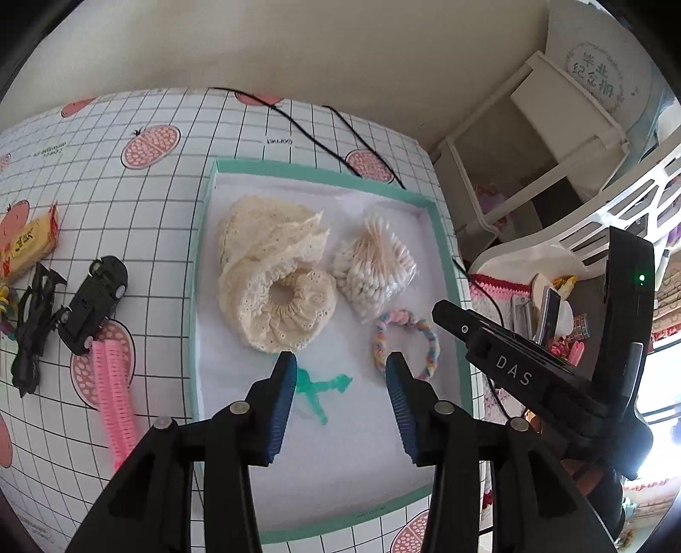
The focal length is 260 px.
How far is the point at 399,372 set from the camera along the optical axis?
99 mm

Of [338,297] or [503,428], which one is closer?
[503,428]

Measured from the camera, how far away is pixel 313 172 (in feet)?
0.717

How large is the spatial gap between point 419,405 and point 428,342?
17.5 centimetres

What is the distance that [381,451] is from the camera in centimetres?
19.4

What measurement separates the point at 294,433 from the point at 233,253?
137 millimetres

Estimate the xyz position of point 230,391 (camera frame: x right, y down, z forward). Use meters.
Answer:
(-0.076, 0.069, 0.164)

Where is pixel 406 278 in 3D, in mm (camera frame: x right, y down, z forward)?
(58, -12, 221)

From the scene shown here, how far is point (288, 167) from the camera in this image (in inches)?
8.20

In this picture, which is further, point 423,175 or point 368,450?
point 423,175

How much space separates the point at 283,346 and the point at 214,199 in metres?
0.139

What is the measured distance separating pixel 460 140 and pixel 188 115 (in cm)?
46.4

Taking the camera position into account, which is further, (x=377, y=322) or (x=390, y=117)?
(x=390, y=117)

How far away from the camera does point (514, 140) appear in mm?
385

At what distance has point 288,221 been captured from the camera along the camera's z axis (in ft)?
0.569

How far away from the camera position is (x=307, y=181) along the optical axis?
0.739ft

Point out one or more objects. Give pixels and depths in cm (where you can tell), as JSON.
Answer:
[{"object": "pale card", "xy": [596, 72]}, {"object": "checked cloth", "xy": [277, 139], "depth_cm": 25.2}, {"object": "yellow packet", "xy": [27, 245]}]

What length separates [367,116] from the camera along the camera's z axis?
39.3 centimetres
